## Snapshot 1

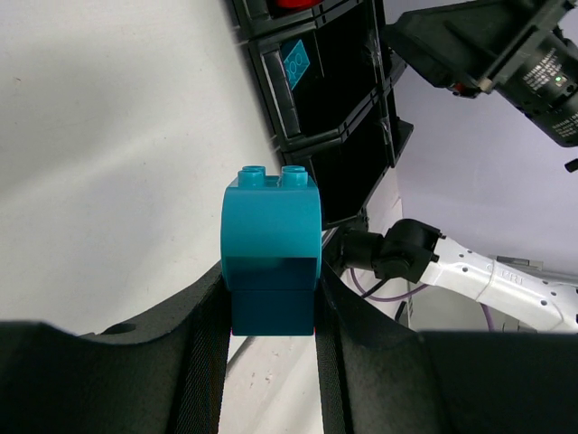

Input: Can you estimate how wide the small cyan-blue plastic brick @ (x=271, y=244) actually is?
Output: Roughly 3.1 centimeters.
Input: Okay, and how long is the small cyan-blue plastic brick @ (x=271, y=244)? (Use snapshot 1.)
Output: Roughly 5.6 centimeters.
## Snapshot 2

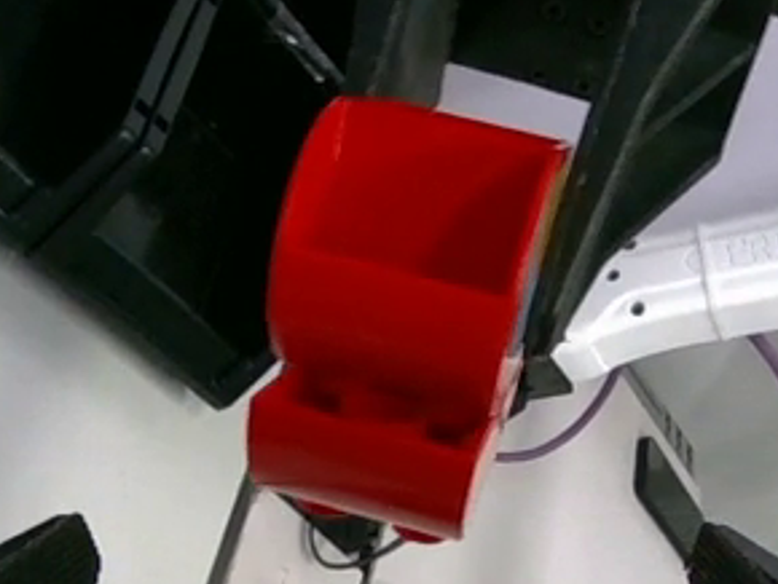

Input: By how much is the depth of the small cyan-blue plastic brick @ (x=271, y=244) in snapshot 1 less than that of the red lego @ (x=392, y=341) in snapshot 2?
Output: 2.2 centimeters.
